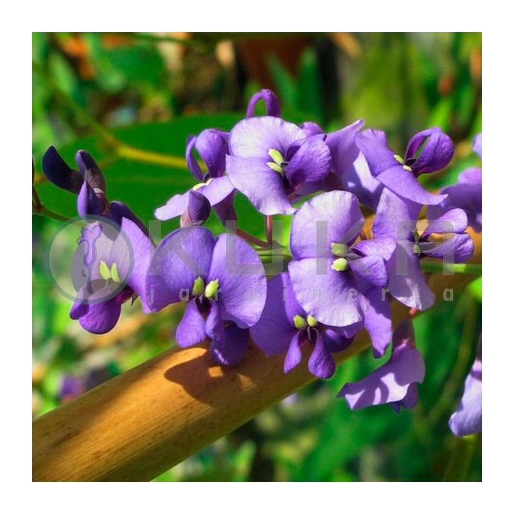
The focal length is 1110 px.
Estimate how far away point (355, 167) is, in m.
0.107
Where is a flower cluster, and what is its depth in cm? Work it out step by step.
Location: (319, 247)
Edges: (81, 243), (470, 247)
Span in the image = sqrt((470 - 81)^2 + (247 - 243)^2) = 389 px
Real span: about 3.5 cm
Depth = focal length * real span / span in the image = 1110 * 3.5 / 389 = 10.0 cm
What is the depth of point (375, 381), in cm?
10.7
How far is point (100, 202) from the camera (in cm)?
10.1
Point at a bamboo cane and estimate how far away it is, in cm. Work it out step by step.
Location: (171, 409)
Edges: (33, 467), (473, 277)
Span in the image = sqrt((473 - 33)^2 + (467 - 277)^2) = 479 px
Real span: about 4.3 cm
Depth = focal length * real span / span in the image = 1110 * 4.3 / 479 = 10.0 cm
